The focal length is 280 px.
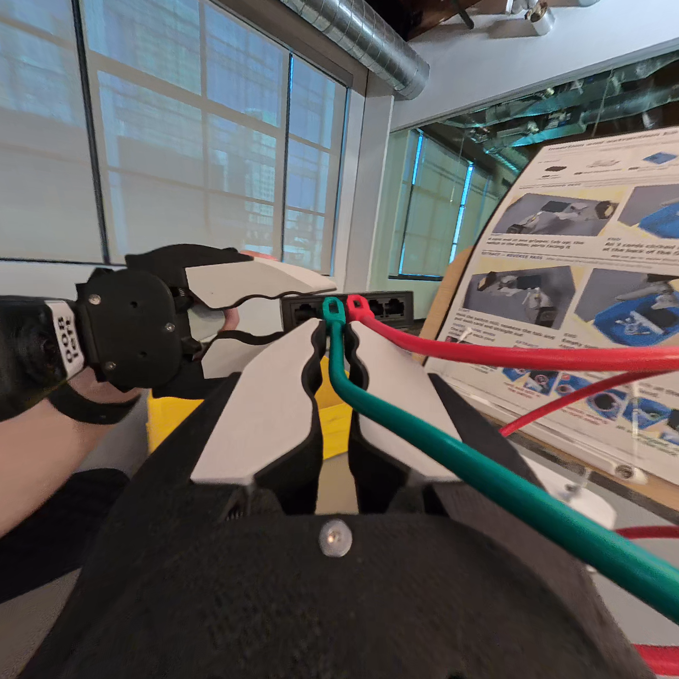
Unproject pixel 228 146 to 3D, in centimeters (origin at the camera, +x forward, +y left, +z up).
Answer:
(256.1, 100.0, 173.8)

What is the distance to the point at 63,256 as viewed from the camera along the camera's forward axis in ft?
6.746

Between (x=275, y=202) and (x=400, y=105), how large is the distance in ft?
5.514

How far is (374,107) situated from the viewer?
3124 millimetres

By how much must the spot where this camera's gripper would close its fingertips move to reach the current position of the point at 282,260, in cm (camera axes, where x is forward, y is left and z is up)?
(305.1, 64.4, 88.0)

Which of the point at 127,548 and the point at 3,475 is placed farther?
the point at 3,475

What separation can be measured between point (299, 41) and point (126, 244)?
7.875 ft

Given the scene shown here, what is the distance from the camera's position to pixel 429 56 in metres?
2.748

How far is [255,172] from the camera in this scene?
2.771m

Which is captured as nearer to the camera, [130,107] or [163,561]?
[163,561]

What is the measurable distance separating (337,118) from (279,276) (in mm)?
3831

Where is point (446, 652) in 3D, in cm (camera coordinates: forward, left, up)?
(3.8, -1.5, -4.2)

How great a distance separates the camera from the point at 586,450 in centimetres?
28.2

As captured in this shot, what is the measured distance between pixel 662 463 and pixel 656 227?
244mm

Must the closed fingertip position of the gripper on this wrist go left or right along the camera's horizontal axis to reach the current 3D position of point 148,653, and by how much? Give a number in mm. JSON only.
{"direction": "left", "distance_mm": 25}

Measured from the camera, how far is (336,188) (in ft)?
11.165

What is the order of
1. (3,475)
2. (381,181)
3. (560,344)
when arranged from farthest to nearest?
(381,181), (560,344), (3,475)

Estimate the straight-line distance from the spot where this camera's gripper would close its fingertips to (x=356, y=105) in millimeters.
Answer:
3998

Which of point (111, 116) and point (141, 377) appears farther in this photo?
point (111, 116)

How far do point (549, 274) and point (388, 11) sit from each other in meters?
3.900

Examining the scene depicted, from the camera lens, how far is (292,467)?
69 mm

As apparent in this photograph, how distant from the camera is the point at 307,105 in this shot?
291.0 centimetres

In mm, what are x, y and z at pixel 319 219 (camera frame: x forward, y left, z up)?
(3374, 237, 1418)

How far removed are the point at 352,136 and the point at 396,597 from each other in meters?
3.975

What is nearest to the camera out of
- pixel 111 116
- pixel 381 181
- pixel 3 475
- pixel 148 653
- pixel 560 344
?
pixel 148 653

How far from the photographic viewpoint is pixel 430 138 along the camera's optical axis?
13.595ft

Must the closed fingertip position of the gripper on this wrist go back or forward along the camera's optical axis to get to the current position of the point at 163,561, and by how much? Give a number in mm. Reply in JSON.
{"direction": "back", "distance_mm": 98}
